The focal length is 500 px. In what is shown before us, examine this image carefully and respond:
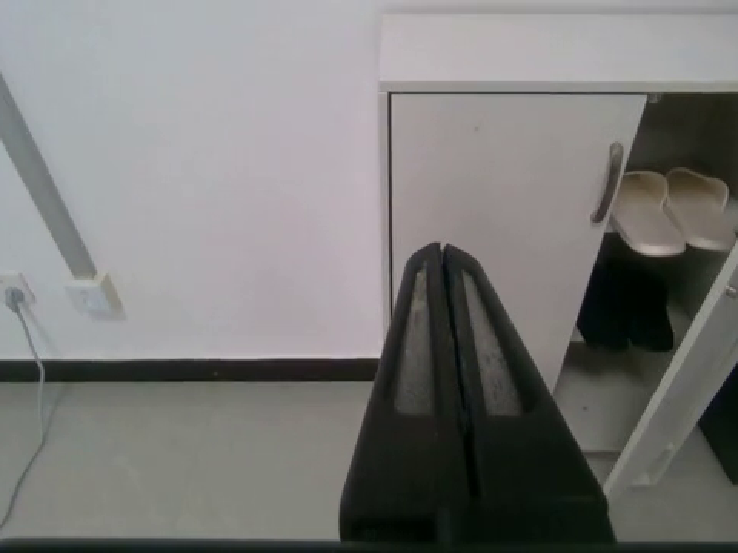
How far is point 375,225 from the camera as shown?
0.999 m

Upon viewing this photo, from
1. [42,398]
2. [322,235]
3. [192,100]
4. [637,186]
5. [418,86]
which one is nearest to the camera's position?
[418,86]

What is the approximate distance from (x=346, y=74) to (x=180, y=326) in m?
0.710

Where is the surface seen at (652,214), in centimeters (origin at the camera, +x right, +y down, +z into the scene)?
(41.2, -9.1, 70.2)

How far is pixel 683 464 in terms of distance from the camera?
107.7 cm

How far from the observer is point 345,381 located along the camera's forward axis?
1.290m

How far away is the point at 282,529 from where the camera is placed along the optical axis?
103.0 cm

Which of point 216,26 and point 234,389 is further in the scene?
point 234,389

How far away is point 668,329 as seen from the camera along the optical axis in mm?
846

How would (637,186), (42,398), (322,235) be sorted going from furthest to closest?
(42,398), (322,235), (637,186)

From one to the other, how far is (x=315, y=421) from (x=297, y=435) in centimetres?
5.4

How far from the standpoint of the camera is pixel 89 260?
107.3cm

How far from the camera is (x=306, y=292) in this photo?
3.673 ft

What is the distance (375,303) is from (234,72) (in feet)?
1.693

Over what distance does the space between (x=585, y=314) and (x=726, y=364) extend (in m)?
0.230

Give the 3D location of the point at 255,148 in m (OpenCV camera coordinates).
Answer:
(-0.200, -0.228, 0.904)

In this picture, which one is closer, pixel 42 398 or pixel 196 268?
pixel 196 268

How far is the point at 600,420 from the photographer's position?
1.003 m

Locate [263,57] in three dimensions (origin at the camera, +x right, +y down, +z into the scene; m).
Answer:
(-0.167, -0.348, 0.806)

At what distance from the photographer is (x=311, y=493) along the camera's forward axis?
108.1cm

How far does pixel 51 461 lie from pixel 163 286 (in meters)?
0.487

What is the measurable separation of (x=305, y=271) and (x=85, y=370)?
0.661 m

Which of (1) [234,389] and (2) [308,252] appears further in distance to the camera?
(1) [234,389]
